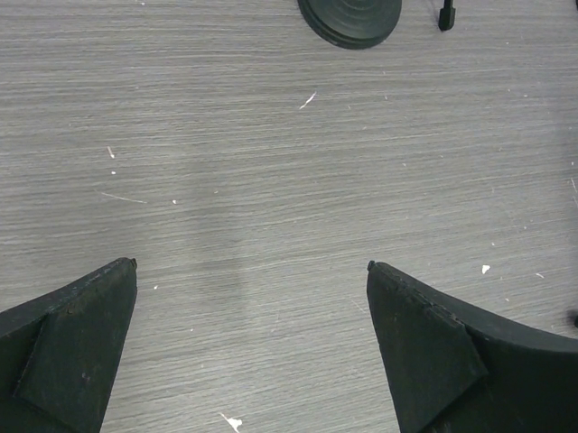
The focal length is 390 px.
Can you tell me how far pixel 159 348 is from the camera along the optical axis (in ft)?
0.99

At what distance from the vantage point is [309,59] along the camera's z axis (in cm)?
38.3

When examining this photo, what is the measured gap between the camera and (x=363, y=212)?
0.37 meters

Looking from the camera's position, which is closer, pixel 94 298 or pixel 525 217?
pixel 94 298

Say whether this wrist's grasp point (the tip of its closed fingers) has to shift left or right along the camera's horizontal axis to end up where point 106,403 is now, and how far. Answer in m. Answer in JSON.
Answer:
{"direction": "left", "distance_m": 0.042}

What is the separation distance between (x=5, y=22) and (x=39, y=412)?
0.36m

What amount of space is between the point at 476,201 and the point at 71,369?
15.91 inches

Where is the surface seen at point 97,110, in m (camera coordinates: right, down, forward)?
(-0.163, -0.090, 0.318)

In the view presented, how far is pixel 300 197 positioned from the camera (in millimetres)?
358

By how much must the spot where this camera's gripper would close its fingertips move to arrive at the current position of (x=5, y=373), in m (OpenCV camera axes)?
(-0.038, 0.011, -0.081)

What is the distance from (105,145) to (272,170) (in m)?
0.14

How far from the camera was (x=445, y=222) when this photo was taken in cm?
39.7

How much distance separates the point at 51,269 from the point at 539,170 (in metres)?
0.49

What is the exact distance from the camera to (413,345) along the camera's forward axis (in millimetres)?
108

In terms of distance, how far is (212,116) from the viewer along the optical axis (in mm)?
346

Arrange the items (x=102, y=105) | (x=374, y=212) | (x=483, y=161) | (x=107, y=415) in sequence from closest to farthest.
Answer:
(x=107, y=415)
(x=102, y=105)
(x=374, y=212)
(x=483, y=161)

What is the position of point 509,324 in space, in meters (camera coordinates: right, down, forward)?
(0.048, 0.024, 0.088)

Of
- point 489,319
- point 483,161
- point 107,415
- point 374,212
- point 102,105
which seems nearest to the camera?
point 489,319

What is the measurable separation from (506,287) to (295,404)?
240 millimetres

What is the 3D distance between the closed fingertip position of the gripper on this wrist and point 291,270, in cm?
19.8

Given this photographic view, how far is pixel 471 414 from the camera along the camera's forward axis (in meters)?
0.08

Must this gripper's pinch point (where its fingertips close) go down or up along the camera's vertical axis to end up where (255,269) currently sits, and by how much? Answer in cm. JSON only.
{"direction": "down", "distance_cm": 2.7}

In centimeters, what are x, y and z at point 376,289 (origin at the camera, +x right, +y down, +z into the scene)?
(3.0, 2.5, 13.9)

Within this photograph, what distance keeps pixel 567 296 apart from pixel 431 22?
32.2 centimetres

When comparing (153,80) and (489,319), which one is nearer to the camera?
(489,319)

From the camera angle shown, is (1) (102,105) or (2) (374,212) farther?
(2) (374,212)

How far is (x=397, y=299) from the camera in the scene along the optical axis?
11.8 cm
